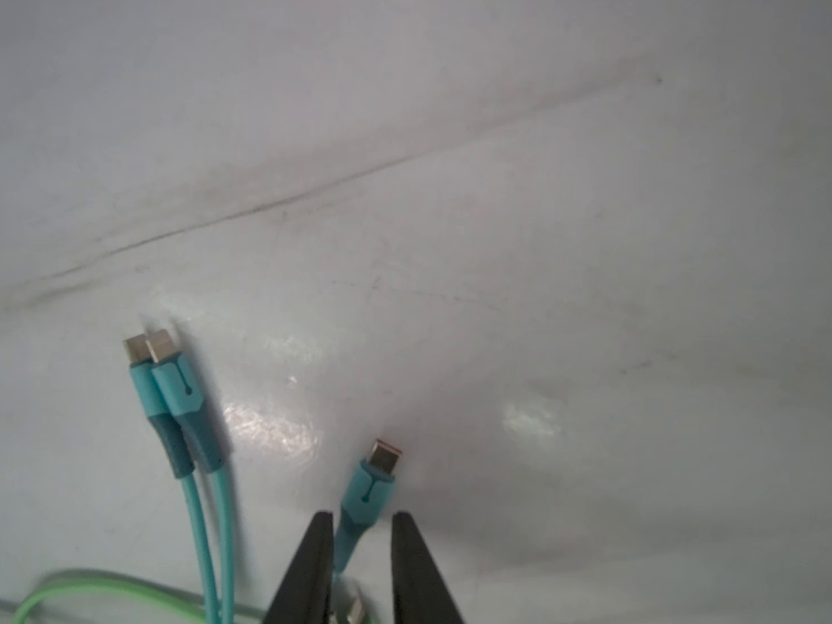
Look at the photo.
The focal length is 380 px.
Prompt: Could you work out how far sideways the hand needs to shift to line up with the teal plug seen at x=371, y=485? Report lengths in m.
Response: 0.002 m right.

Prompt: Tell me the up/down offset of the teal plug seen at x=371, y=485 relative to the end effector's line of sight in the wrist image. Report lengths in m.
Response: 0.006 m up.

